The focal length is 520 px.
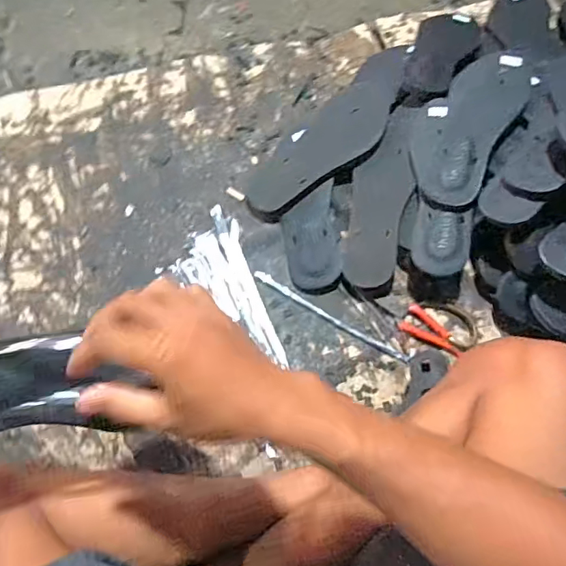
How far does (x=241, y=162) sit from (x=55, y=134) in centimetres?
28.0

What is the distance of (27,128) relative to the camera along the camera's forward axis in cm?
78.4

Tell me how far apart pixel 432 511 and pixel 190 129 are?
63.9 centimetres

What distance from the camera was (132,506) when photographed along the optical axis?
0.47m

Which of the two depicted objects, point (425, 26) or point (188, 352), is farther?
point (425, 26)

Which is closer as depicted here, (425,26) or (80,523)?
(80,523)

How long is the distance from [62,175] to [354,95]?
438mm

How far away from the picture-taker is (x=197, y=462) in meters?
0.64

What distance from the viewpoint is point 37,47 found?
2.742 feet

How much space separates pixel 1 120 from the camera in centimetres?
79.4

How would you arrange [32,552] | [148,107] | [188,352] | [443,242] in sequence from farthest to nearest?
1. [148,107]
2. [443,242]
3. [32,552]
4. [188,352]

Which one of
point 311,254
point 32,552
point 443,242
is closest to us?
point 32,552

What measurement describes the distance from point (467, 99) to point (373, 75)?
0.482 feet

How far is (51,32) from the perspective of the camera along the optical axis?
84.6 cm

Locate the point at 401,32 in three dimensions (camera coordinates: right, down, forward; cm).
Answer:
(18.9, -39.9, 81.1)

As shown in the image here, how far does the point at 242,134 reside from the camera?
78.4cm

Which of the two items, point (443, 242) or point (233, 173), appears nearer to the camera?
point (443, 242)

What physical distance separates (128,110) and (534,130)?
574 mm

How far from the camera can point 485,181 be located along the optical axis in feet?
2.09

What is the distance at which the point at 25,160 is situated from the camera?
0.77 m

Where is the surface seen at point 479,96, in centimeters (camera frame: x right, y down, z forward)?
(25.9, -24.6, 66.8)

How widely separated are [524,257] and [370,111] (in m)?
0.29

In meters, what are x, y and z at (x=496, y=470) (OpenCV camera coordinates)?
(0.135, 0.118, 0.324)
